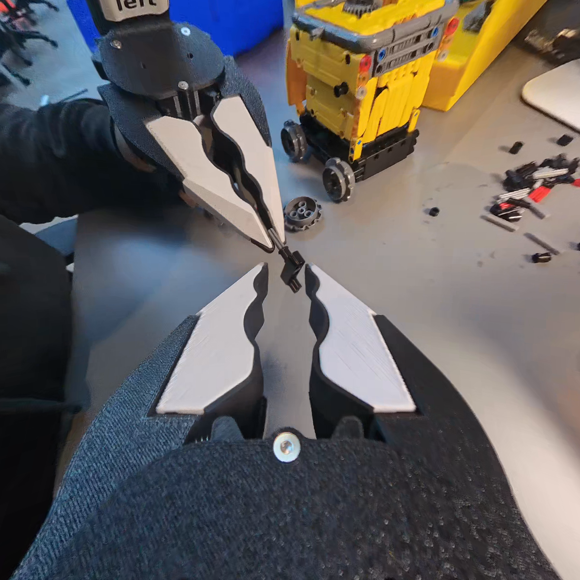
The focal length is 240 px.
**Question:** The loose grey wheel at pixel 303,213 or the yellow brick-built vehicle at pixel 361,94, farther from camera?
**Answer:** Probably the loose grey wheel.

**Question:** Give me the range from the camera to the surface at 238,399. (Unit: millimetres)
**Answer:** 68 mm.

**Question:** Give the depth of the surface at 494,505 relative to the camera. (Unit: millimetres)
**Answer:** Roughly 47 mm.

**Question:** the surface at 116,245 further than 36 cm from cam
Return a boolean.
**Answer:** false

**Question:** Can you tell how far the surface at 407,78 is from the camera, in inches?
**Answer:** The surface at 407,78 sits about 7.4 in away.

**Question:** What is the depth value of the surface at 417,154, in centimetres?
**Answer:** 25.1 cm from the camera.

